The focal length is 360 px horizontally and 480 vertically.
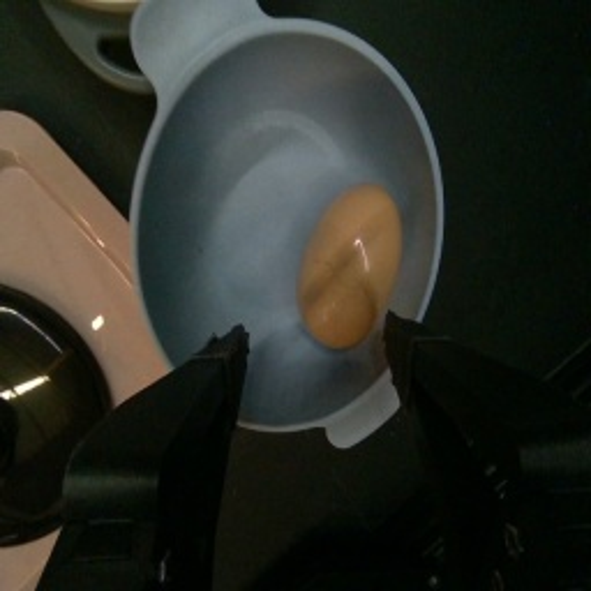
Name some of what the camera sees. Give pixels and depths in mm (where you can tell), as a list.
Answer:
- pink tray [51,243]: 171 mm
- pale blue-grey bowl [220,208]
- egg [349,264]

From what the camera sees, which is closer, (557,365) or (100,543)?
(100,543)

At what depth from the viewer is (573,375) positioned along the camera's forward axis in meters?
0.246

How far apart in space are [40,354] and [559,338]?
1.001 ft

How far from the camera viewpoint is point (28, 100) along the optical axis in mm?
161

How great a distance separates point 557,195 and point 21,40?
28.4 centimetres

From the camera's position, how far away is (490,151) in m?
0.202

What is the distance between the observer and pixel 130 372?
0.191 m

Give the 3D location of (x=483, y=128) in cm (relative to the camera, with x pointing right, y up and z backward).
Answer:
(10.4, 7.0, -19.8)

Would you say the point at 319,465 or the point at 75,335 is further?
the point at 319,465

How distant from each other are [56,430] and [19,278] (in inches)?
2.32

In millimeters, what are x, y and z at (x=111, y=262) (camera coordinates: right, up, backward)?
(-90, 13, -177)

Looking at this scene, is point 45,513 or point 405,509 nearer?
point 45,513

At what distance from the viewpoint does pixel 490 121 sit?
19.8 centimetres

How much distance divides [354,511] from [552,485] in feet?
0.628

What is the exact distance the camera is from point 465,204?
20.7cm

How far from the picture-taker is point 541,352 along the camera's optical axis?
0.238m

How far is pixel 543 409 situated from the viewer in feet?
0.252
